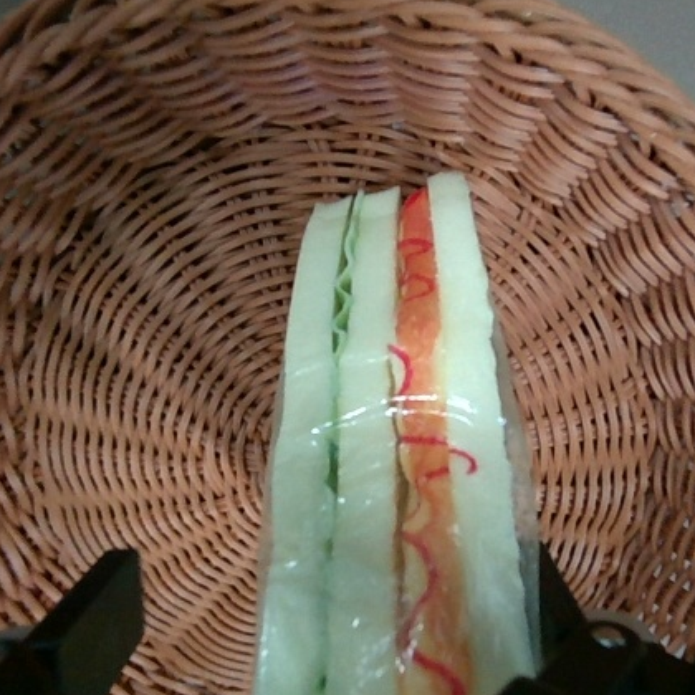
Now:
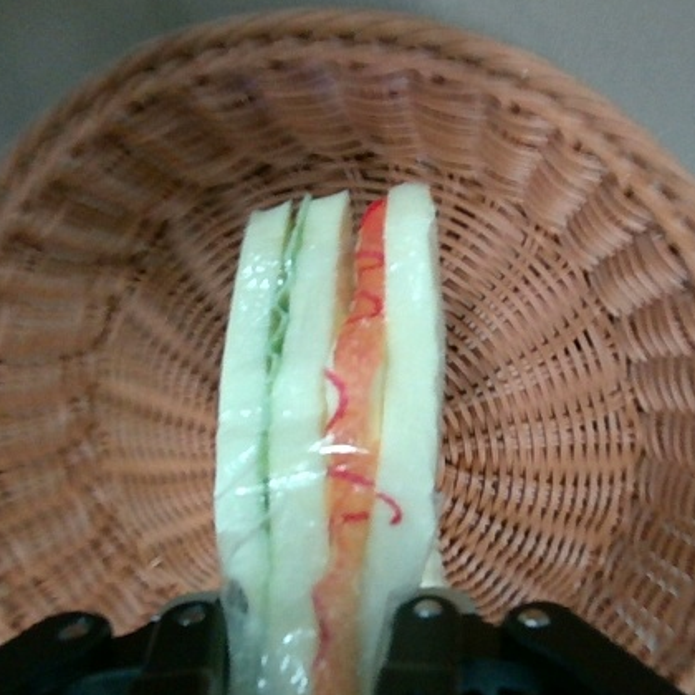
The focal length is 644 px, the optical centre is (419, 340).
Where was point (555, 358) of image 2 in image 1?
[560, 346]
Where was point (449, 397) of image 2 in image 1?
hidden
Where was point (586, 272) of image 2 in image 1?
[590, 247]
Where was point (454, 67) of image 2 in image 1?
[442, 10]
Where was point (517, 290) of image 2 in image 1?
[515, 271]
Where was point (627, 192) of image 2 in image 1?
[649, 154]
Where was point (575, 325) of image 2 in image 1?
[580, 307]
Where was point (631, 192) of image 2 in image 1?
[653, 154]
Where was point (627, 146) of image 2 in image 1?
[648, 99]
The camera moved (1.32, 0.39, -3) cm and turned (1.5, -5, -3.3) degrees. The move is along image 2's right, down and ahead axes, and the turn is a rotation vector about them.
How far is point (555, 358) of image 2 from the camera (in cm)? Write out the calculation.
In image 1: (560, 346)
Lens distortion: small
With the camera's turn undone = (560, 346) rotated by (-1.5, 5, 3.3) degrees = (619, 373)
Shift in x = 619 - 555 = 64 px
Pixels from centre = 619 - 419 = 200 px
Depth = (focal length × move right - pixels from centre × move ahead) / shift = (644 × 1.32 - 200 × (-3)) / 64 = (850.08 - (-600)) / 64 = 1450.08 / 64 = 22.7 cm
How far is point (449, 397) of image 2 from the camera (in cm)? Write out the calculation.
In image 1: hidden, so can't triangulate
Depth by eye ≈ 24.4 cm
